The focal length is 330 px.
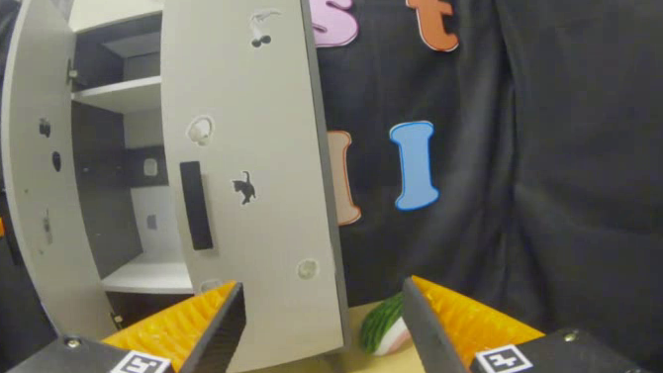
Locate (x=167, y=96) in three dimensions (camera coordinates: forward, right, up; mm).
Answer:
(426, -254, 153)

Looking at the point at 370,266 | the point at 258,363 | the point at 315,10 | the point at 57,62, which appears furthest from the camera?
the point at 370,266

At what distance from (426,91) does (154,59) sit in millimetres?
865

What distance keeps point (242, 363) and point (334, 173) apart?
2.145ft

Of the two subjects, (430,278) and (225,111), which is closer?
(225,111)

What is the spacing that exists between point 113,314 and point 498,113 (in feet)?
4.51

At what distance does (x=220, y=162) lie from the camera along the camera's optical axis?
49.4 cm

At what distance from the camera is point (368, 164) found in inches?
38.75

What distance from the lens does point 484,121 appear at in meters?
1.02

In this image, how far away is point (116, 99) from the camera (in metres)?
0.56

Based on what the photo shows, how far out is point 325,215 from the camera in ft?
1.90

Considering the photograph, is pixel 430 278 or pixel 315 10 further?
pixel 430 278

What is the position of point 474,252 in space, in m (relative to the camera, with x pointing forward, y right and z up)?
(1.141, 0.561, -0.307)

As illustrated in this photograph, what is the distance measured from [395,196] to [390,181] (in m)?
0.06

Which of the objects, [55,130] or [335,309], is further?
[335,309]

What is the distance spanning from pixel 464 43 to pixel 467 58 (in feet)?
0.23

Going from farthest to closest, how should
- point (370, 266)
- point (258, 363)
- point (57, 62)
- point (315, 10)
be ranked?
1. point (370, 266)
2. point (315, 10)
3. point (258, 363)
4. point (57, 62)

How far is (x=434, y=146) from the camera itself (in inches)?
40.40

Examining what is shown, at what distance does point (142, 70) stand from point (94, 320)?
0.73 meters

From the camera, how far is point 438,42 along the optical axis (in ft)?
3.17

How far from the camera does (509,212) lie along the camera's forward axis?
1.14 metres

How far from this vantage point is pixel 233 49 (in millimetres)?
470

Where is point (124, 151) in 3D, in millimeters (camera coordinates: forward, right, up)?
(722, -561, 92)
